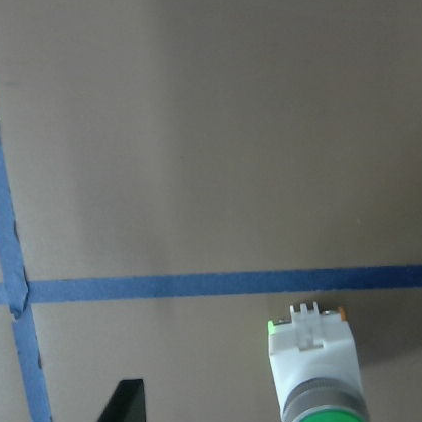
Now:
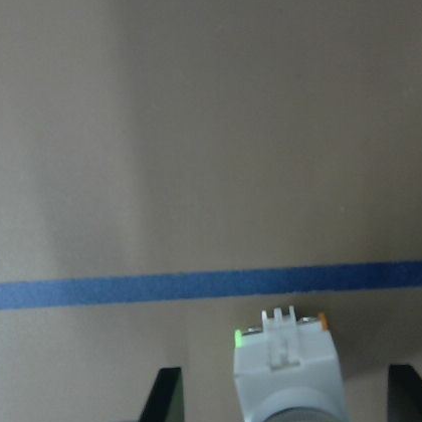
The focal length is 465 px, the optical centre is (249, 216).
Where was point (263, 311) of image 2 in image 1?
[291, 306]
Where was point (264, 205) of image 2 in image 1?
[293, 217]
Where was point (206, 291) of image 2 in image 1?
[244, 288]
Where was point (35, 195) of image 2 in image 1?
[107, 207]
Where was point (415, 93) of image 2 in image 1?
[418, 127]
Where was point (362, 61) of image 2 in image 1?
[374, 101]
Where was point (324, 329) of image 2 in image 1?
[342, 319]
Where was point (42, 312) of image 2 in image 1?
[108, 304]
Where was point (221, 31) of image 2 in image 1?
[260, 77]
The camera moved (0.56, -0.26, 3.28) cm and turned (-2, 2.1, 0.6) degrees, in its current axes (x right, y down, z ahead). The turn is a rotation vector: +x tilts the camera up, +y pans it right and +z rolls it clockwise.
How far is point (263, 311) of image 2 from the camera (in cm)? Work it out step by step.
Match in image 1: (291, 306)
Lens distortion: small
Without the rotation = (291, 306) rotated by (2, -2.1, -0.6) degrees = (275, 289)
Shift in y = 289 - 311 = -22 px
Pixels from centre = 289 - 216 = 73 px
Depth = (focal length × move down - pixels from centre × move ahead) / shift = (465 × (-0.26) - 73 × 3.28) / (-22) = (-120.9 - 239.44) / (-22) = -360.34 / (-22) = 16.4 cm
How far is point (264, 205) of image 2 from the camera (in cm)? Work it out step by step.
Match in image 1: (293, 217)
Lens distortion: small
Without the rotation = (293, 217) rotated by (2, -2.1, -0.6) degrees = (276, 200)
Shift in x = 276 - 264 = 12 px
Pixels from centre = 276 - 249 = 27 px
Depth = (focal length × move right - pixels from centre × move ahead) / shift = (465 × 0.56 - 27 × 3.28) / 12 = (260.4 - 88.56) / 12 = 171.84 / 12 = 14.3 cm
